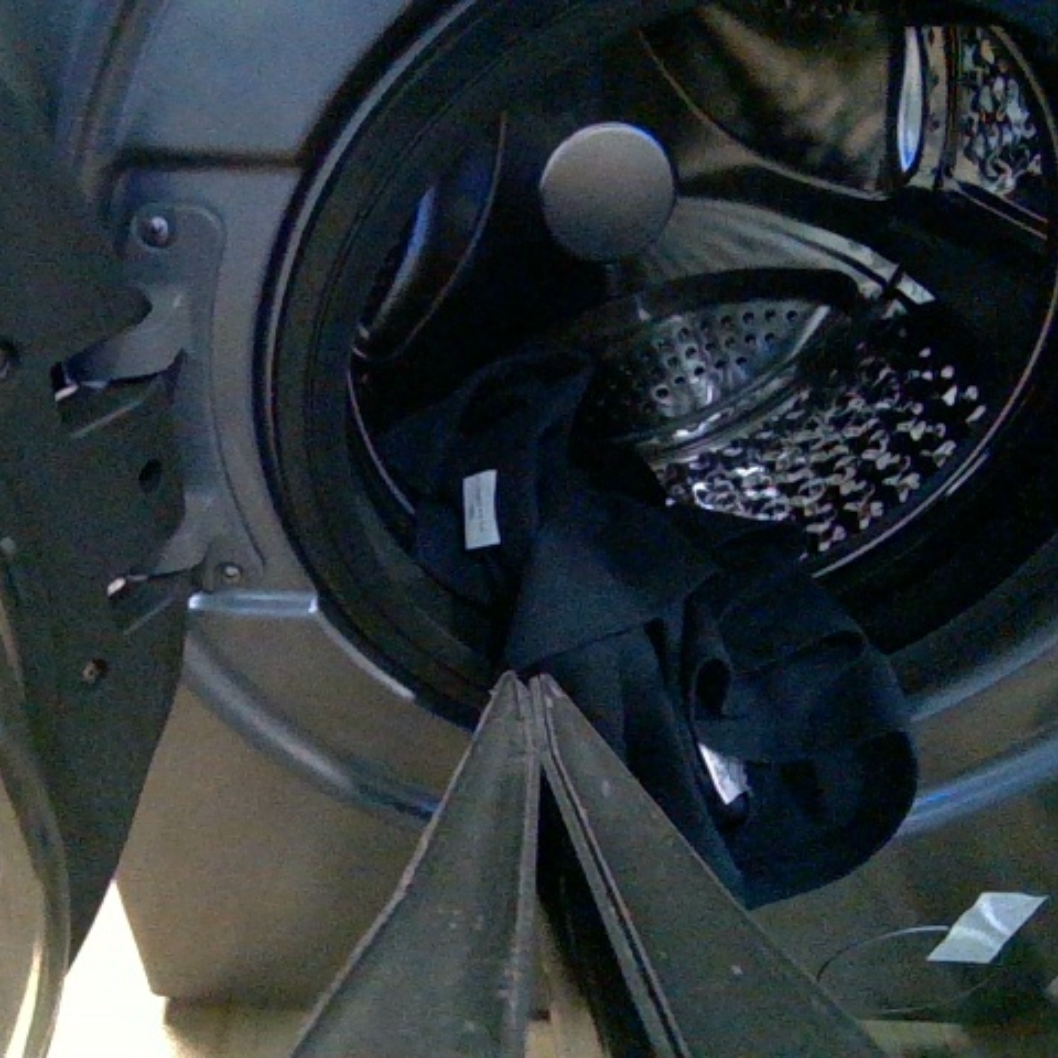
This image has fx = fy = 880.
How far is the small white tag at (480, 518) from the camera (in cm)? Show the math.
Physical span ≈ 4.1 cm
Opposite edges: (479, 473), (482, 547)
Apparent span = √((482 - 479)² + (547 - 473)²) = 74 px
Distance = focal length × physical span / apparent span = 880 × 4.1 / 74 = 48.8 cm
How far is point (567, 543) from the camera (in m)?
0.448
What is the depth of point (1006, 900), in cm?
51.9
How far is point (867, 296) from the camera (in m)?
0.752
